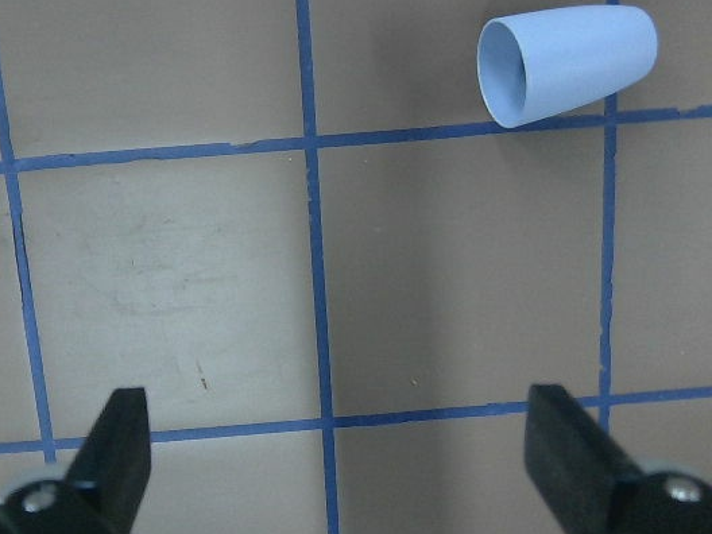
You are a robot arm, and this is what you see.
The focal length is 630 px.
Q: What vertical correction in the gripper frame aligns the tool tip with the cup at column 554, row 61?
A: Shift 0.104m up.
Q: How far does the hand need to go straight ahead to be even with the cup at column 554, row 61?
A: 0.298m along the approach axis.
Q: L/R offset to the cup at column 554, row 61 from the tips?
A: Just about 0.160m to the right.
